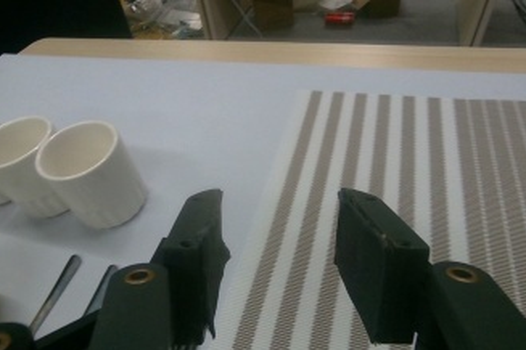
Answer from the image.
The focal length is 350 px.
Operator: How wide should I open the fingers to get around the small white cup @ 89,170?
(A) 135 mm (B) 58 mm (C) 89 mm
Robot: B
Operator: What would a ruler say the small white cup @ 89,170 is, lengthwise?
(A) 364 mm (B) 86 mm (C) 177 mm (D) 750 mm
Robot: B
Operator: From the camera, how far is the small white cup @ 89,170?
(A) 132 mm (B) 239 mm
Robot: B
